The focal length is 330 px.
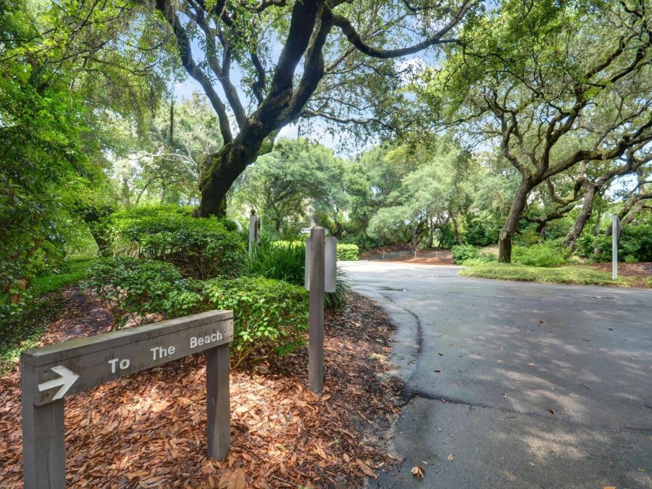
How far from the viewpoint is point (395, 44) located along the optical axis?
9.08 metres

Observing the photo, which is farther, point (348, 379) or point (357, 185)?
point (357, 185)

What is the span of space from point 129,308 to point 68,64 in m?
4.97

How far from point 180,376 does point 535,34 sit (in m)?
8.52

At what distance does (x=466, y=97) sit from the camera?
11.7 meters

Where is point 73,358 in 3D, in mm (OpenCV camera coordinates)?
(-1027, 464, 1313)

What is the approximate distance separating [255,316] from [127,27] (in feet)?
24.5

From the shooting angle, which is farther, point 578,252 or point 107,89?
point 578,252

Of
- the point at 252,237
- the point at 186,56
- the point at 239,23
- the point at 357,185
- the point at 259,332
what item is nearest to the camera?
the point at 259,332

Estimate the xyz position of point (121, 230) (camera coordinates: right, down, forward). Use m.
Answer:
(-3.55, -0.24, 5.61)

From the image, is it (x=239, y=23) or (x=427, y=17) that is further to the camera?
(x=427, y=17)

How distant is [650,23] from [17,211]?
48.0 feet

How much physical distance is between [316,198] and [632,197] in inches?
698

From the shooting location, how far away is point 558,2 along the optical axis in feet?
19.6

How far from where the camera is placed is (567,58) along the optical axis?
936cm

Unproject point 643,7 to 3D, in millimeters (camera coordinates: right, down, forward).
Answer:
(8046, -6021, 8558)

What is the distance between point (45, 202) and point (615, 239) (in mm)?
14250

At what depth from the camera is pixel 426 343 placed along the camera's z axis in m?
4.49

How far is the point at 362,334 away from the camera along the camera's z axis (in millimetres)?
4693

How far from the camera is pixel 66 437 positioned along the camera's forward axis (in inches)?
95.6

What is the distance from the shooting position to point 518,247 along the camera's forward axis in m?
19.8

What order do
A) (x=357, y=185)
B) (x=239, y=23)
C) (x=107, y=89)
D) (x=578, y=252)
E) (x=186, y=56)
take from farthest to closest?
1. (x=357, y=185)
2. (x=578, y=252)
3. (x=107, y=89)
4. (x=186, y=56)
5. (x=239, y=23)

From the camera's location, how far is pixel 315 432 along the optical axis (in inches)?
95.9
